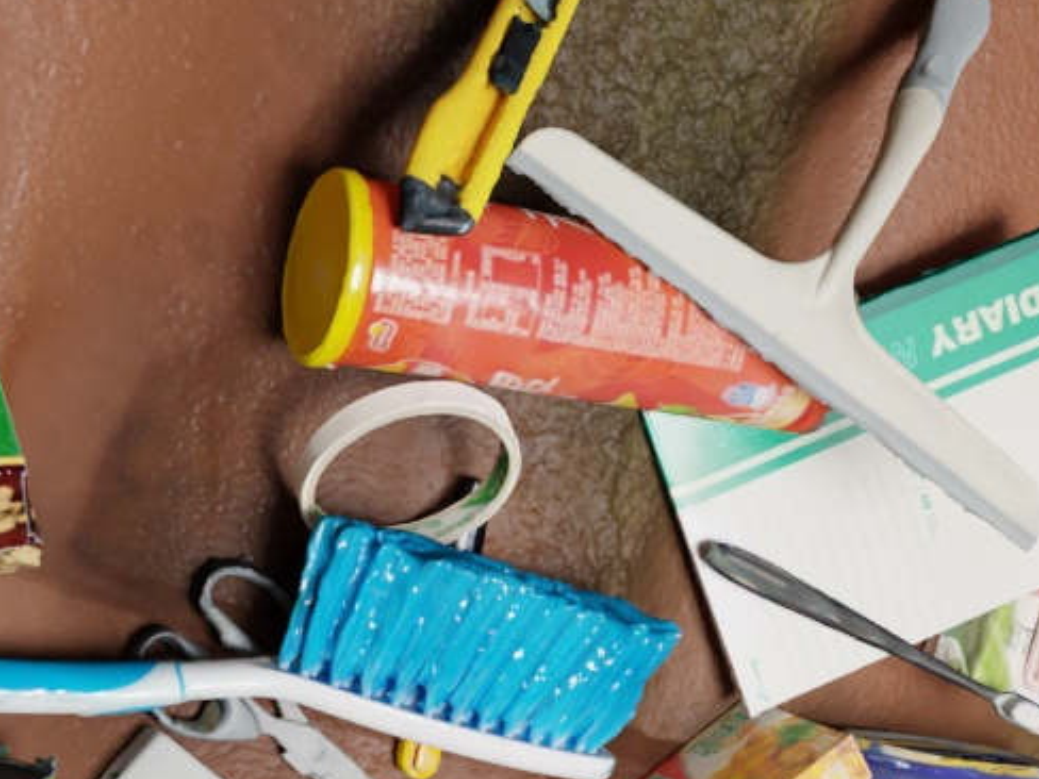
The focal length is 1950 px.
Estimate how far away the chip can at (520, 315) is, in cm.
74.2
